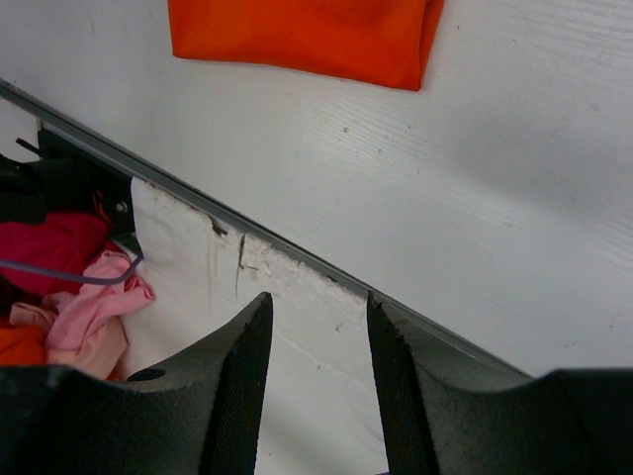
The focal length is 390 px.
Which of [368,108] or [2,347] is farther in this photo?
[2,347]

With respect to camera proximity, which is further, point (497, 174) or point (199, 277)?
point (199, 277)

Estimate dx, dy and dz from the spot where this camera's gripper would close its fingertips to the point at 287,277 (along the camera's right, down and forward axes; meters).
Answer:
(-0.033, 0.014, 0.216)

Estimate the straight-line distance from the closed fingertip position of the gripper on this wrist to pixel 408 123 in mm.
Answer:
168

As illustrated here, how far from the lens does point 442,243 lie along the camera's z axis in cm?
28.5

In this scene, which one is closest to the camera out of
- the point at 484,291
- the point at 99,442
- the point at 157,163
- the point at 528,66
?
the point at 99,442

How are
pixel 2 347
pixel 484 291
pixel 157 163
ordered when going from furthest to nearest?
pixel 2 347, pixel 157 163, pixel 484 291

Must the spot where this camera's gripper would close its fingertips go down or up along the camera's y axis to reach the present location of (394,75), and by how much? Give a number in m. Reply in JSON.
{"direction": "up", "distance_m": 0.127}

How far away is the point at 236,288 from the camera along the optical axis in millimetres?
411

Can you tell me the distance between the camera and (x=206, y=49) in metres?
0.32

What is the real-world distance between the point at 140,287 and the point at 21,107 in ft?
0.97

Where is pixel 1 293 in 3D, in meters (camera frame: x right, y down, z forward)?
(-0.450, 0.069, 0.536)

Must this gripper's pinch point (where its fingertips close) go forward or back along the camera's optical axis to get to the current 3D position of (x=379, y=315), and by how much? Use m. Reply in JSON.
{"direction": "back", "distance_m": 0.026}

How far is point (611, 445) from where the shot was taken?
1.19 inches

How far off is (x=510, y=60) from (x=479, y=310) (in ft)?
0.55

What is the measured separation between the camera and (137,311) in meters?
0.55

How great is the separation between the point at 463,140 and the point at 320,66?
0.11 m

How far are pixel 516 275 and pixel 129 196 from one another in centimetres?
41.0

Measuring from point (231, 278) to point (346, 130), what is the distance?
0.20m

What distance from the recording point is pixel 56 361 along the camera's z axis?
20.88 inches

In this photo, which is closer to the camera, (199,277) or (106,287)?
(199,277)

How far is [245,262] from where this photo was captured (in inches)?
15.33

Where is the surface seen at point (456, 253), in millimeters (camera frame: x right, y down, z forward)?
(96, 7, 282)

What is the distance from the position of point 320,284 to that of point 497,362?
15.4 centimetres

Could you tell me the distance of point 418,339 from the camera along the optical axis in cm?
9.8

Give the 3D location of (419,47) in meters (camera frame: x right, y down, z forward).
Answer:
(0.059, -0.121, 0.238)

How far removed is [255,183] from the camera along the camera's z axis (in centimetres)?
36.0
